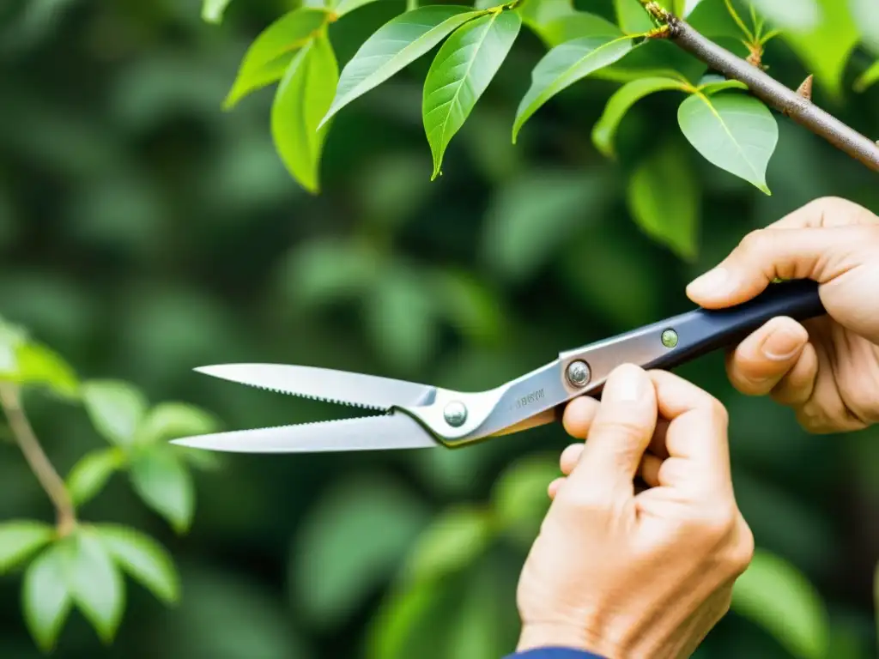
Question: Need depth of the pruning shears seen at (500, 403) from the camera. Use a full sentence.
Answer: The pruning shears seen at (500, 403) sit 45.8 centimetres from the camera.

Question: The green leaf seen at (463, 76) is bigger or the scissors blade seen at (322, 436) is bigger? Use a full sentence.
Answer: Comparing the real dimensions of the green leaf seen at (463, 76) and the scissors blade seen at (322, 436), the bigger is the scissors blade.

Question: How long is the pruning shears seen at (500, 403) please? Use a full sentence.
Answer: The overall length of the pruning shears seen at (500, 403) works out to 21.1 centimetres.

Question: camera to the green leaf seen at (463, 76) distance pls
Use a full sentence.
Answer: The green leaf seen at (463, 76) lies at roughly 39.5 centimetres from the camera.

